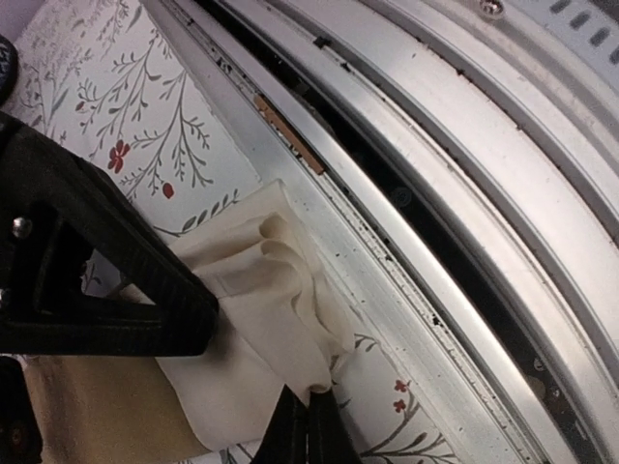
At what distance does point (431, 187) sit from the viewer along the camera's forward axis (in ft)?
0.336

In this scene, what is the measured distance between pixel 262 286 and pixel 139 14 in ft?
0.718

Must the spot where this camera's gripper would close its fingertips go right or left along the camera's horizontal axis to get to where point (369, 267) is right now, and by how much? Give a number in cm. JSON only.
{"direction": "right", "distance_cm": 2.0}

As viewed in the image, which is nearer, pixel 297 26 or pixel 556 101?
pixel 556 101

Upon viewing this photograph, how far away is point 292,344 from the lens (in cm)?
9.6

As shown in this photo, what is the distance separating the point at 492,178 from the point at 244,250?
0.281ft

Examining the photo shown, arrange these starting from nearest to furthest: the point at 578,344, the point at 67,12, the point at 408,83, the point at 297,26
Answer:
the point at 578,344
the point at 408,83
the point at 297,26
the point at 67,12

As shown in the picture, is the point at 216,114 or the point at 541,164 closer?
the point at 541,164

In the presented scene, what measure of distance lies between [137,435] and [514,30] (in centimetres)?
23.0

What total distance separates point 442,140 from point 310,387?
0.089m

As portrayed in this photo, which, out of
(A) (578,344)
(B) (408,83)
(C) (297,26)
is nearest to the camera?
(A) (578,344)

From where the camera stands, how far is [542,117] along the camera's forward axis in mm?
92

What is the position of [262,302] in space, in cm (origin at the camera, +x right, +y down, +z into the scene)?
(-1.4, 2.4, 10.1)

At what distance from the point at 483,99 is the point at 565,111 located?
1.28 inches

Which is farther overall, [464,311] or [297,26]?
[297,26]

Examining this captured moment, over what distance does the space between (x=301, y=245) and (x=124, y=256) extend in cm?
5.7

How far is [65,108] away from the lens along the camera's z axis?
0.633 ft

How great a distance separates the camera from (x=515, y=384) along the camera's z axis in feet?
0.289

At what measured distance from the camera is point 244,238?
108mm

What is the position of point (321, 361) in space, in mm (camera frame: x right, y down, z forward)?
(4, 41, 94)

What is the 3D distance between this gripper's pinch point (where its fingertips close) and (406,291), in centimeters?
4.5

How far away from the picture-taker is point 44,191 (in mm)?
66

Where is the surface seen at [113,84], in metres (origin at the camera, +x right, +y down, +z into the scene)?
(-0.124, -0.091, 0.173)

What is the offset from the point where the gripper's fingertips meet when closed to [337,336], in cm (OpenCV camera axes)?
(0.9, -1.7, 0.6)

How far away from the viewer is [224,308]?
0.105 metres

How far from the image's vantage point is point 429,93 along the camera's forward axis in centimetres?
10.7

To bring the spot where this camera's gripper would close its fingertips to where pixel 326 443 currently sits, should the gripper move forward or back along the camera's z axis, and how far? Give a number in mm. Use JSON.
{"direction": "back", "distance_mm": 33}
